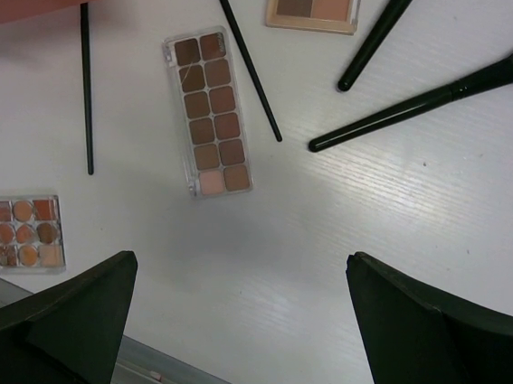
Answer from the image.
Question: Must the jaws be moved left so they line up with the long brown palette at (212, 111)?
Answer: Yes

Question: if the hand moves 23 centimetres straight ahead, does it still fall short of the long brown palette at (212, 111)
Answer: No

